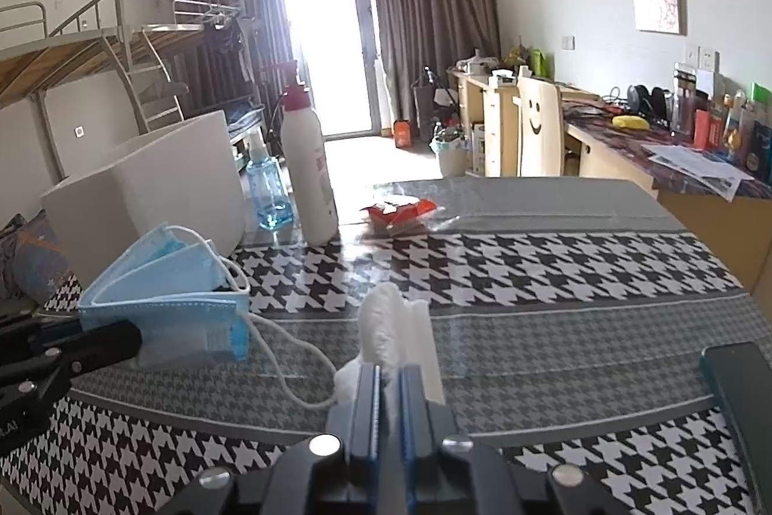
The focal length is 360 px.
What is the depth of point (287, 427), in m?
0.20
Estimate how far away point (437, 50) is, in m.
2.98
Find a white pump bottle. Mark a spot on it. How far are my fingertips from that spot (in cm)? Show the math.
Where the fingertips would meet: pixel (392, 381), depth ≈ 12.9 cm
White pump bottle: pixel (309, 176), depth ≈ 33.7 cm
Forward = object depth - fingertip depth = 33.7 - 12.9 = 20.8 cm
Right of the fingertips ≈ -7.9 cm
Down from the fingertips ≈ -14.0 cm
Total distance = sqrt(forward^2 + right^2 + down^2) = sqrt(20.8^2 + (-7.9)^2 + (-14.0)^2) = 26.3 cm
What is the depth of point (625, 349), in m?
0.22
